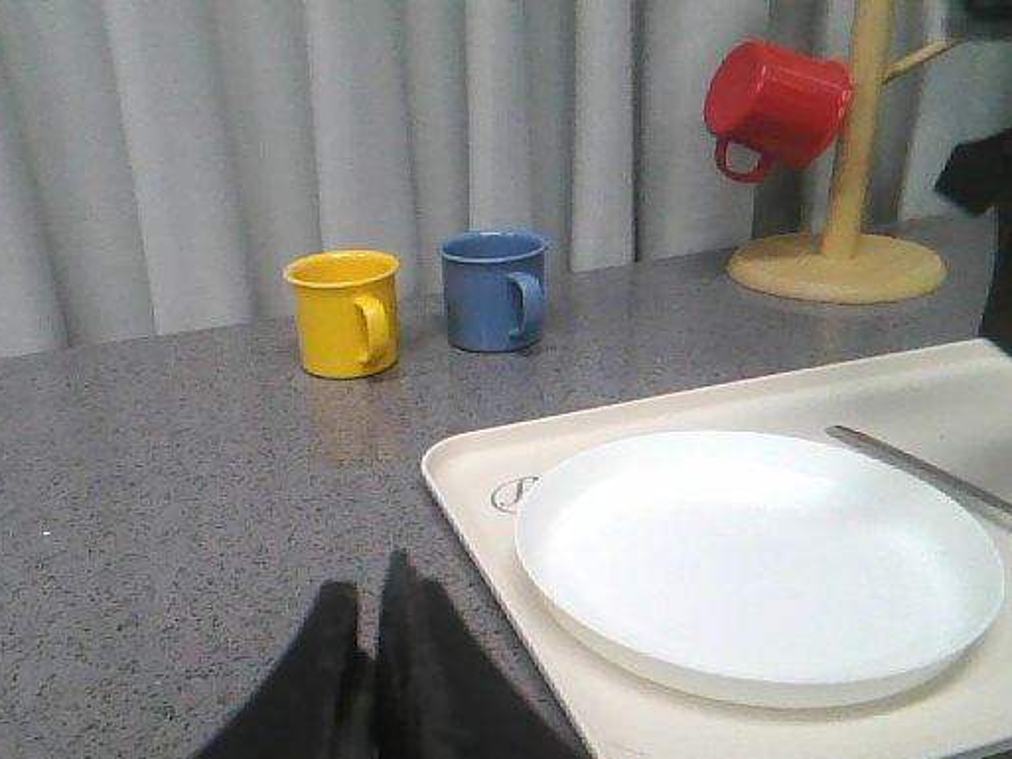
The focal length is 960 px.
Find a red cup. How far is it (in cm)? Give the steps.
Location: (776, 99)
Opposite edges: (708, 98), (835, 134)
Size in the image = √((835 - 708)² + (134 - 98)²) = 132 px
Real size ≈ 8.9 cm
Depth = focal length · real size / size in the image = 960 · 8.9 / 132 = 64.7 cm
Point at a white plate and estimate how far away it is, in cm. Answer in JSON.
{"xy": [760, 570], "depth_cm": 40.5}
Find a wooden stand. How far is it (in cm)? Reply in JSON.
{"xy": [847, 265], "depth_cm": 73.1}
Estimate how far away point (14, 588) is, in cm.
44.6
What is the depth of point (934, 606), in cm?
36.9
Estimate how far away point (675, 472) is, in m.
0.473
